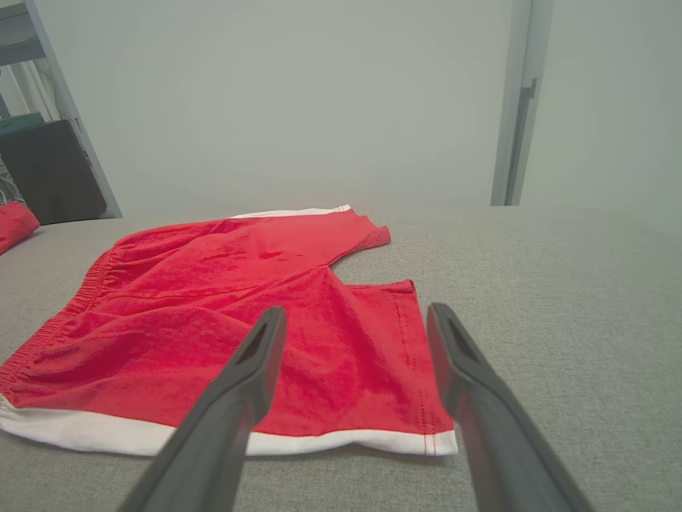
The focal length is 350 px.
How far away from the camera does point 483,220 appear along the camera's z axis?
0.452m

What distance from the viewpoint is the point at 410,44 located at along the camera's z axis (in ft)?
2.236

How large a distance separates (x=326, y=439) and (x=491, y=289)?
0.641 ft

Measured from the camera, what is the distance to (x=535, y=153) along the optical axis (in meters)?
0.729

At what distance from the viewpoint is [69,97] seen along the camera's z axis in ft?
2.710

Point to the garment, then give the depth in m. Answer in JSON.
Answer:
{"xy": [217, 321], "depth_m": 0.264}

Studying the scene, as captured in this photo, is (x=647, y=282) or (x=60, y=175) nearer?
(x=647, y=282)

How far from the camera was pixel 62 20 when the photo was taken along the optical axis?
30.17 inches

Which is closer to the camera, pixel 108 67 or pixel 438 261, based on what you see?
pixel 438 261

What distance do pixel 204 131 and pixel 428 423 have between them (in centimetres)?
82.7

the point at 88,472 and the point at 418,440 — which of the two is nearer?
the point at 418,440

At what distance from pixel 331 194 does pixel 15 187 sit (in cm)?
133.4

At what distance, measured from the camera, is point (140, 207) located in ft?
3.139

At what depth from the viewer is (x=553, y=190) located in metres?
0.757

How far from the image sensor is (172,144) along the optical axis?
2.813ft

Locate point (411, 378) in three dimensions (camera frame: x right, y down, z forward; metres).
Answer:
(0.043, 0.074, 0.206)

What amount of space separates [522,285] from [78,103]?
1018 millimetres

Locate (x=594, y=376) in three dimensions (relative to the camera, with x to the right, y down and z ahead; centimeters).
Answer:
(16.6, 7.8, 21.6)
